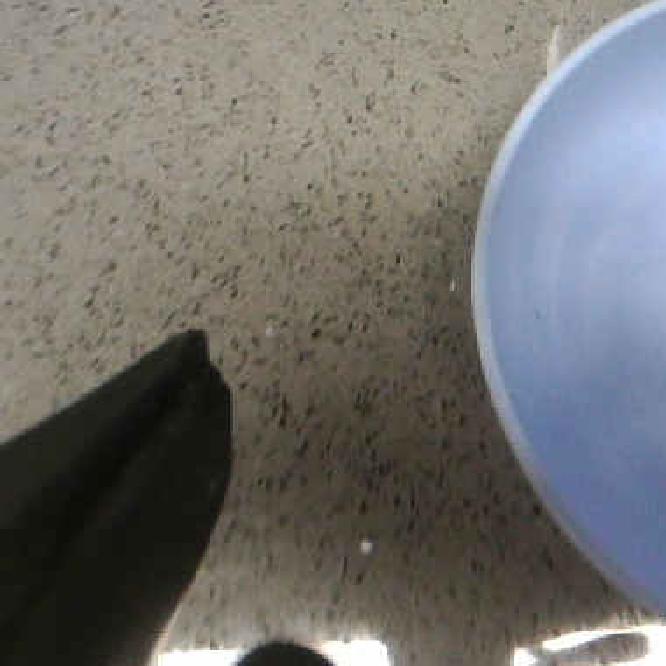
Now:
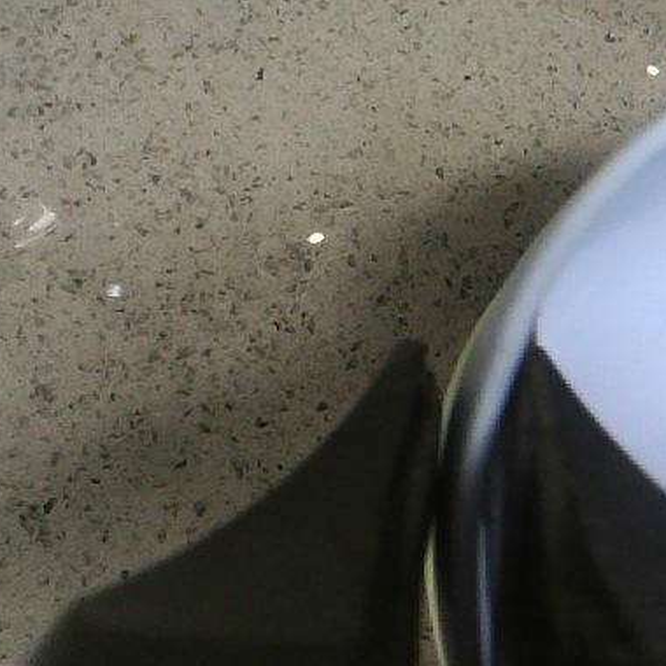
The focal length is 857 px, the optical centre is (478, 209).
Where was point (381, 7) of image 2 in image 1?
out of view
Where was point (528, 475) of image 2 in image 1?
on the gripper
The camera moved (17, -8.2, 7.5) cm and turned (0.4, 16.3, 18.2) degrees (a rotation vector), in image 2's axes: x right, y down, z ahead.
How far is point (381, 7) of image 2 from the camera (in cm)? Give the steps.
Match in image 1: out of view, so can't triangulate
Depth ≈ 24.1 cm
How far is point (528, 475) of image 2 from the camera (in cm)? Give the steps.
Match in image 1: it moves with the camera, so can't triangulate
Depth ≈ 9.3 cm
